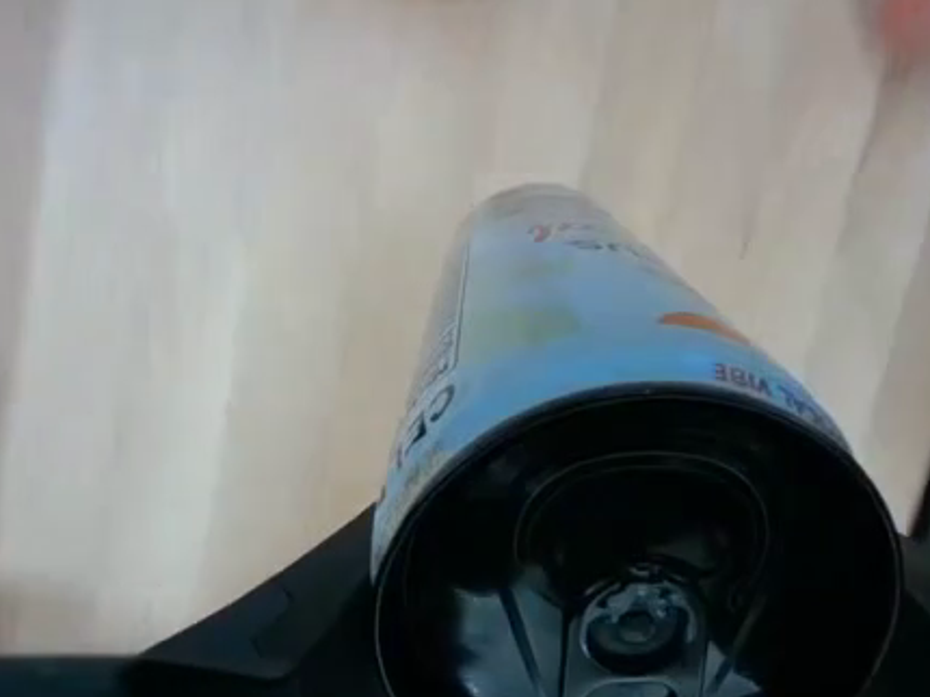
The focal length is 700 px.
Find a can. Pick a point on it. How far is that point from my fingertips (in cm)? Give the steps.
Where the fingertips would meet: pixel (579, 519), depth: about 11.0 cm
Can: pixel (634, 563), depth: about 7.3 cm
Forward = object depth - fingertip depth = 7.3 - 11.0 = -3.7 cm
Right of the fingertips: about 0.2 cm
Down from the fingertips: about -0.2 cm
Total distance = sqrt(forward^2 + right^2 + down^2) = sqrt((-3.7)^2 + 0.2^2 + (-0.2)^2) = 3.7 cm
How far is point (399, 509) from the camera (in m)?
0.071
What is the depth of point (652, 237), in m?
0.357
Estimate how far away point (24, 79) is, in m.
0.305
